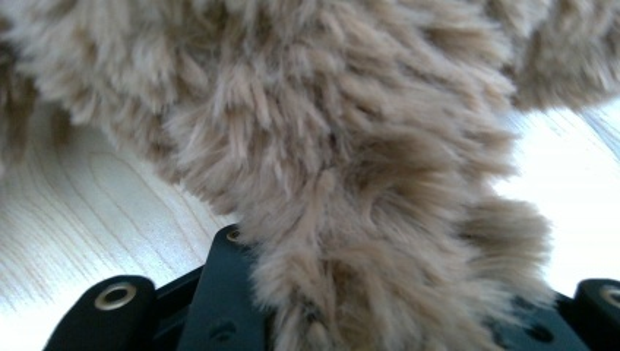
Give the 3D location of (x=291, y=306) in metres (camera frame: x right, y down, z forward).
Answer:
(-0.004, 0.026, 0.063)

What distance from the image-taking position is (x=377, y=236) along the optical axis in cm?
6.5

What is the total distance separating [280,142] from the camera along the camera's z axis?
68 millimetres

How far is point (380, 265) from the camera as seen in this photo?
63 millimetres

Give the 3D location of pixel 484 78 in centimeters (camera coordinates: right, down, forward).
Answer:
(3.7, -2.1, 6.7)

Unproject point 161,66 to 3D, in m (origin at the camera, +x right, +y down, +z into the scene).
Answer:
(-0.033, -0.024, 0.070)

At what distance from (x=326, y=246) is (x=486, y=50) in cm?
5.4

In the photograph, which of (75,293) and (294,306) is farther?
(75,293)

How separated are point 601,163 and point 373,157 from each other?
166 mm

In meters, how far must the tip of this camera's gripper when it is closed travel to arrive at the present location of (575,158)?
0.135

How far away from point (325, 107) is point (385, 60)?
0.015m

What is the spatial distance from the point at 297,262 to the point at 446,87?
0.158 ft

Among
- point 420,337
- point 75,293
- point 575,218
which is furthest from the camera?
point 575,218

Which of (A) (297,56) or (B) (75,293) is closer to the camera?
(A) (297,56)

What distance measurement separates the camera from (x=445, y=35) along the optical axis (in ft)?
0.215

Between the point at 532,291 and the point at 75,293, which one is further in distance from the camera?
the point at 75,293

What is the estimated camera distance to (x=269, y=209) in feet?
0.232

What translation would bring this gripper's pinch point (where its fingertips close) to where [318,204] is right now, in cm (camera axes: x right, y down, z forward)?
(-0.7, 0.0, -4.5)

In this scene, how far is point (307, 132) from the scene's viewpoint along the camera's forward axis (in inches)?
2.63

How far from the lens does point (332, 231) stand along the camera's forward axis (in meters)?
0.067

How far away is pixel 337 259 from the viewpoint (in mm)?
65

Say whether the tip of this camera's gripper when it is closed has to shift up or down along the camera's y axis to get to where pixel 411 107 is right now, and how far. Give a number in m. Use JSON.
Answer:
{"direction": "up", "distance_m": 0.020}

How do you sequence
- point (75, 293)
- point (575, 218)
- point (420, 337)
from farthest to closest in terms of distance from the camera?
point (575, 218), point (75, 293), point (420, 337)

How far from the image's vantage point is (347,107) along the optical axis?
65 millimetres

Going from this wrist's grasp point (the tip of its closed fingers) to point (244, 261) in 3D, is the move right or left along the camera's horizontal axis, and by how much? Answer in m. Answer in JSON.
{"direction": "left", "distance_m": 0.024}

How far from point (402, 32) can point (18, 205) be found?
128mm

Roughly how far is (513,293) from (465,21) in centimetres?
5.6
